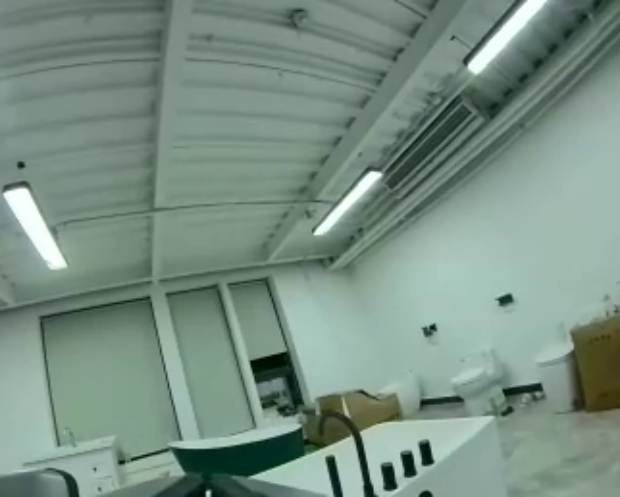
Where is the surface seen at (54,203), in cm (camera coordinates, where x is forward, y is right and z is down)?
(188.1, -206.4, -52.6)

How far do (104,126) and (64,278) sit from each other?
7.483 ft

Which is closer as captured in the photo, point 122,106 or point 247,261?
point 122,106

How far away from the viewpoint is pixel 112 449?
194.1 centimetres

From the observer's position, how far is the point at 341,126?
2.80m

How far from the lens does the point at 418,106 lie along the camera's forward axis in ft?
9.51

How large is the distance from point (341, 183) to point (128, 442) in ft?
13.39

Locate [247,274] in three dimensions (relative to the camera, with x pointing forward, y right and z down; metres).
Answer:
(4.378, -0.930, 0.376)

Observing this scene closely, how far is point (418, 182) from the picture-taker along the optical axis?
11.844 ft

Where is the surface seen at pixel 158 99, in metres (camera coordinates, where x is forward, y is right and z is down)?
(1.629, -0.853, -0.981)

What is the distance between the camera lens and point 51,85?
1.24 metres

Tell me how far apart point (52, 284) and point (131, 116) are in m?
2.53

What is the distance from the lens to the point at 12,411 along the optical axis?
1789 mm

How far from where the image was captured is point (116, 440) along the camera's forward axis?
7.433 ft

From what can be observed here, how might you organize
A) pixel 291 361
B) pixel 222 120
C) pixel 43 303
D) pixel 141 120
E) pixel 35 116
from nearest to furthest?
pixel 35 116 → pixel 141 120 → pixel 222 120 → pixel 43 303 → pixel 291 361

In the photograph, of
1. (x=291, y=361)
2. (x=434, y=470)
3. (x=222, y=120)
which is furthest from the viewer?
(x=291, y=361)

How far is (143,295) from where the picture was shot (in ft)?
11.24

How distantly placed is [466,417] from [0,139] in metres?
4.93

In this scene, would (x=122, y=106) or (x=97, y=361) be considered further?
(x=97, y=361)

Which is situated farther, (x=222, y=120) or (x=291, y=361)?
(x=291, y=361)

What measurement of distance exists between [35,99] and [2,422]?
3482mm

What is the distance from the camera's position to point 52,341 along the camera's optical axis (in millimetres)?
2536

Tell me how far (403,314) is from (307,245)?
1783mm
